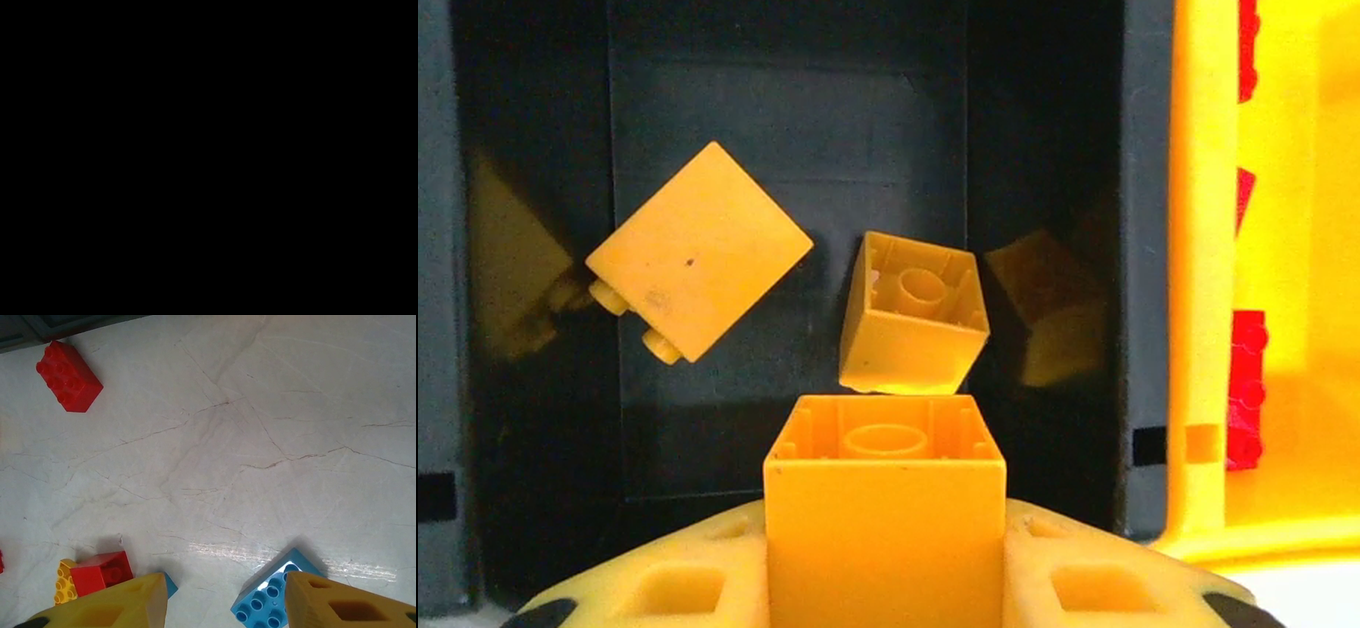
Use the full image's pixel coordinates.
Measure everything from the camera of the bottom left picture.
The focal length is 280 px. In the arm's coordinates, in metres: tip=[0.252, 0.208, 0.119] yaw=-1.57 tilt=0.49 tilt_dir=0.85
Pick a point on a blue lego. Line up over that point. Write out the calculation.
Blue lego: at (272, 598)
Spot straight below the gripper: (281, 513)
Gap right in the image ~ -0.001 m
Gap up in the image ~ -0.054 m
Image right, in the arm's axes = (cos(yaw), sin(yaw)) = (cos(-1.57), sin(-1.57)) = (0.001, -1.000)
Image up, in the arm's axes = (-sin(yaw), cos(yaw)) = (1.000, 0.001)
Move = gap right * image right + gap up * image up = -0.001 * (0.001, -1.000) + (-0.054) * (1.000, 0.001) = (-0.054, 0.001) m
New position = tip + move = (0.252, 0.208) + (-0.054, 0.001) = (0.198, 0.209) m
Length of the move = sqrt((-0.054)**2 + 0.001**2) = 0.054 m
Lined up to begin with (within 0.02 m)? 0.054 >= 0.02, so no
